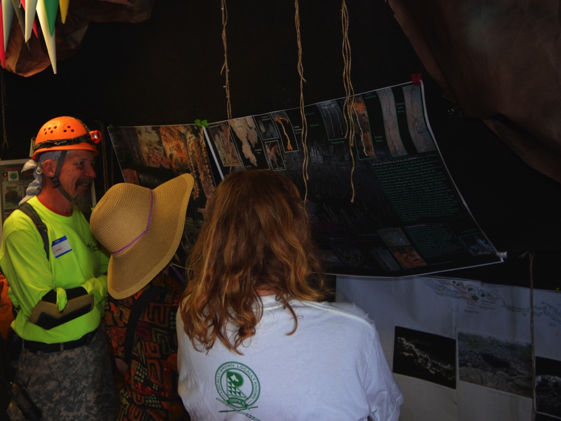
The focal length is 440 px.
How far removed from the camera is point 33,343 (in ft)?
6.78

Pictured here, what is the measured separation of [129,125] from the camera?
246cm

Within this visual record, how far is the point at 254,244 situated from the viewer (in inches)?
39.9

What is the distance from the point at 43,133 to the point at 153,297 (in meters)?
1.45

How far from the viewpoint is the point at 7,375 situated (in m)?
2.27

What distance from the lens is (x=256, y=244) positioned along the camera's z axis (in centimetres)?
101

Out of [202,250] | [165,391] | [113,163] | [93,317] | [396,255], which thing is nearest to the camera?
[202,250]

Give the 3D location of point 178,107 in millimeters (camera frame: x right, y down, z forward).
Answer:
(-475, -477, 2047)

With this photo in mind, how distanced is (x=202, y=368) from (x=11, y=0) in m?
1.43

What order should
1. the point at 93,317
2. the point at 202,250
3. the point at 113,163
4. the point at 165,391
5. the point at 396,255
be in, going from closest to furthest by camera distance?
the point at 202,250 → the point at 165,391 → the point at 396,255 → the point at 93,317 → the point at 113,163

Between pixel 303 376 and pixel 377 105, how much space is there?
2.79ft

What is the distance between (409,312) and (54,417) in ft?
5.57

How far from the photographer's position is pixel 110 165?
116 inches

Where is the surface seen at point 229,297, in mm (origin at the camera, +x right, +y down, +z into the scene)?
(-115, 195, 989)

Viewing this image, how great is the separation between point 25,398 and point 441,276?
1.97 metres

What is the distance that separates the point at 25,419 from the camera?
6.80 feet

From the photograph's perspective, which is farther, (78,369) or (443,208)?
(78,369)

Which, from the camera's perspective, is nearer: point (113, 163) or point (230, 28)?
point (230, 28)

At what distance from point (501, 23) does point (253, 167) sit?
1.16 meters

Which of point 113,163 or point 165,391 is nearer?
point 165,391

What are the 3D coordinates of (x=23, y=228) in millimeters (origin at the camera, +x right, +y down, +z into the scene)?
(-1204, 83, 2067)

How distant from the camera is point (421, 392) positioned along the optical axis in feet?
6.68

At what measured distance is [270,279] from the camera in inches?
39.6
